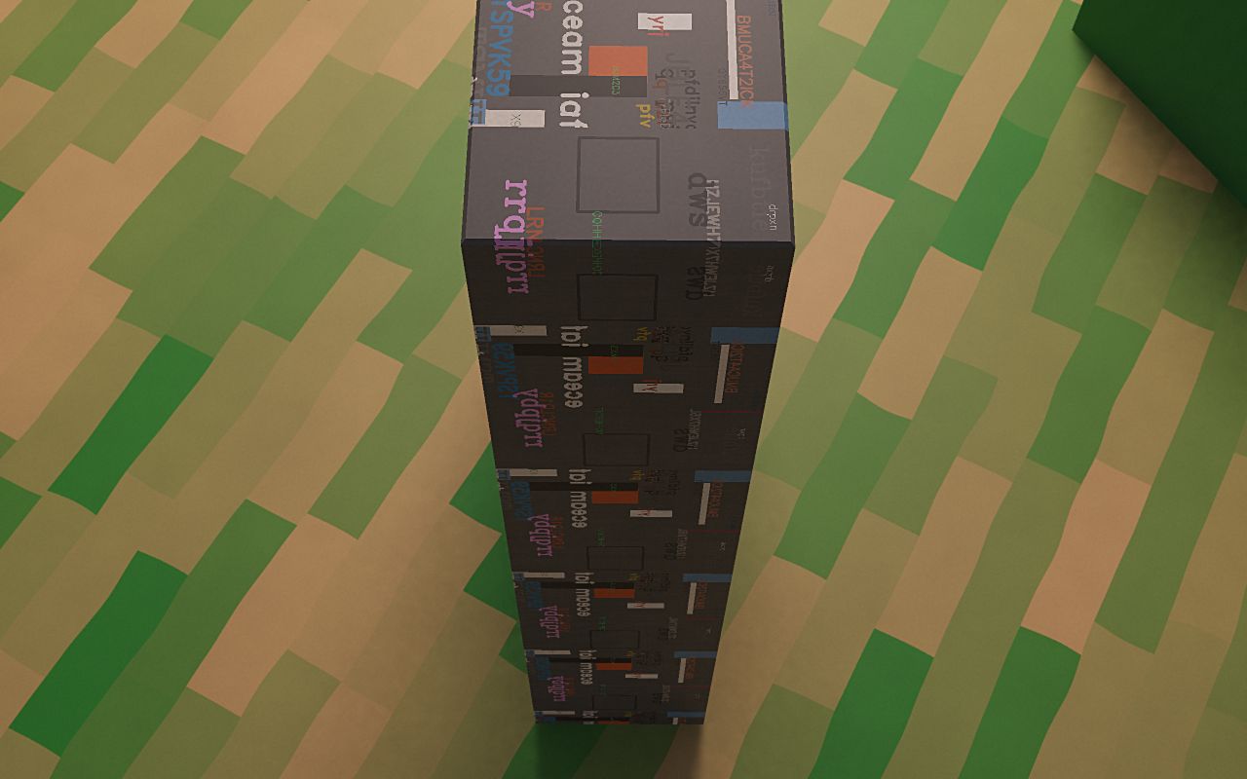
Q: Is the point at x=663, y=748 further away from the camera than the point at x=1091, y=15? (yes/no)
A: No
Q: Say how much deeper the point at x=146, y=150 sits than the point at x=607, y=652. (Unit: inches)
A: The point at x=146, y=150 is farther by 6.8 inches.
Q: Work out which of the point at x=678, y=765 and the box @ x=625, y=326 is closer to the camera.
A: The closer one is the box @ x=625, y=326.
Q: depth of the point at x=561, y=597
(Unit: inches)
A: Somewhere near 15.9 inches.
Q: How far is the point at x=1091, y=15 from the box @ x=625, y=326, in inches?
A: Roughly 16.9 inches in a straight line.
